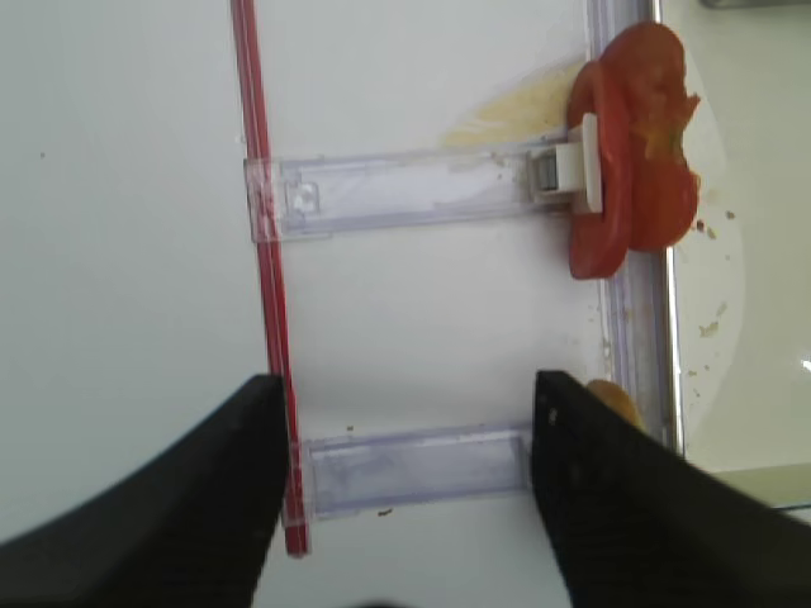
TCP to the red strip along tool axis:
17.2 cm
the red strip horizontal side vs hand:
Left
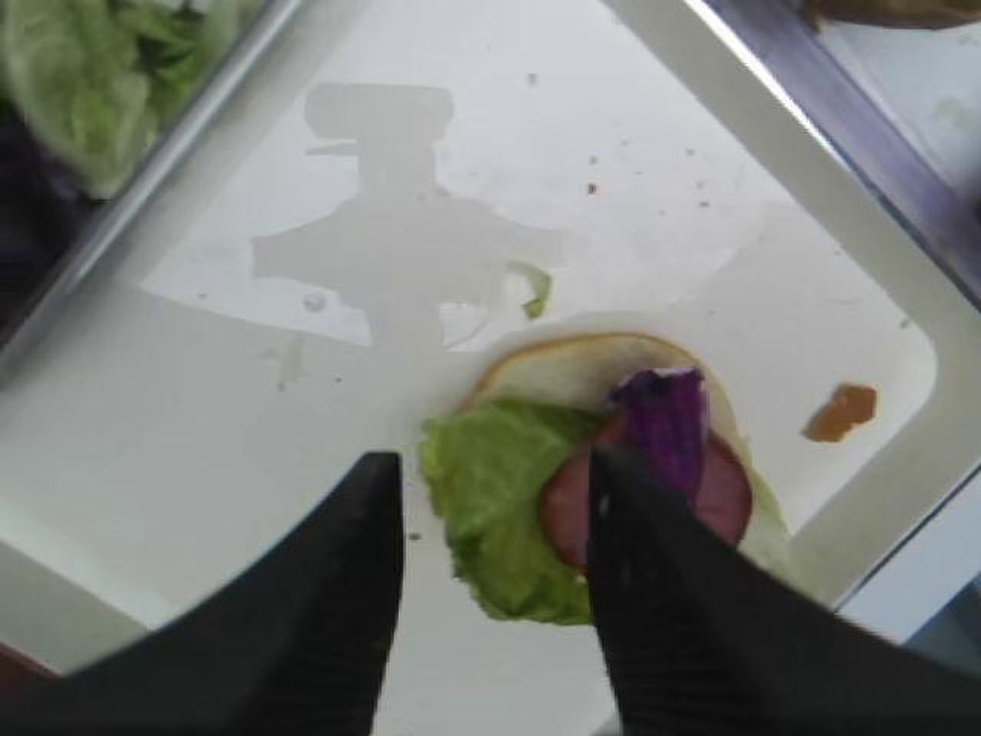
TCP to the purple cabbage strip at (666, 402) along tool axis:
7.2 cm
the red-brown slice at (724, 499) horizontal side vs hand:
Right
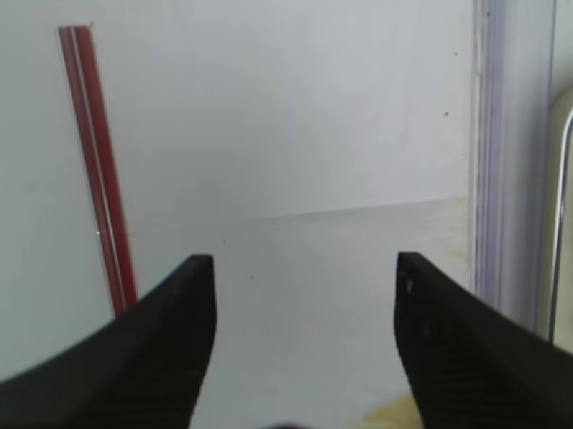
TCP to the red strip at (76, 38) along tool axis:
8.1 cm
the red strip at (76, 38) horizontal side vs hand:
Left
